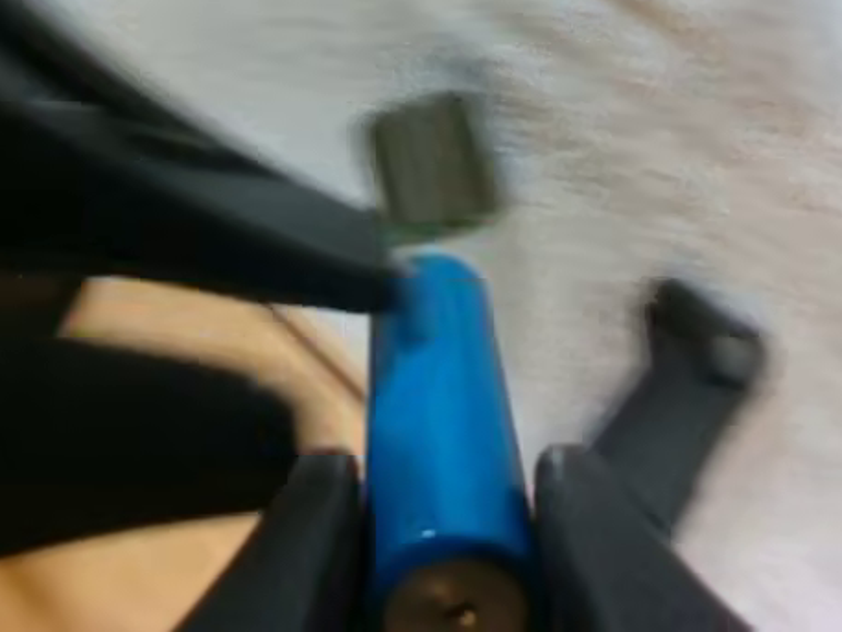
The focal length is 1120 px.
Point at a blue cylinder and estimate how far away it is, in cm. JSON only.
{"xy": [446, 498], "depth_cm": 10.0}
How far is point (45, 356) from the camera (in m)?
0.141
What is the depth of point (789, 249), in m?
0.317
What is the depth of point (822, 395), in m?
0.309
